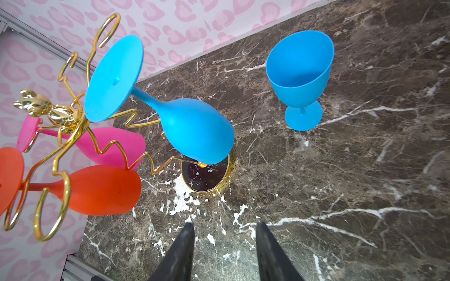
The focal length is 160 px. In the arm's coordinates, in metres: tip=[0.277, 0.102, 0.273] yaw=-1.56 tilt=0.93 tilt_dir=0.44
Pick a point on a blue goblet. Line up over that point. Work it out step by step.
Blue goblet: pixel (300, 70)
Where the gripper would land: (286, 211)
Error right in the picture ≈ 0.067 m
Error up in the picture ≈ 0.215 m
Picture right, in the arm's axes = (cos(yaw), sin(yaw)) = (cos(-1.56), sin(-1.56)) = (0.011, -1.000)
Picture up, in the arm's axes = (-sin(yaw), cos(yaw)) = (1.000, 0.011)
Move = error right × picture right + error up × picture up = 0.067 × (0.011, -1.000) + 0.215 × (1.000, 0.011) = (0.216, -0.065) m
Target = tip + move = (0.277, 0.102) + (0.216, -0.065) = (0.493, 0.037) m
Length of the move = √(0.216² + (-0.065)²) = 0.226 m
Lined up before moving (within 0.02 m)? 0.226 ≥ 0.02, so no
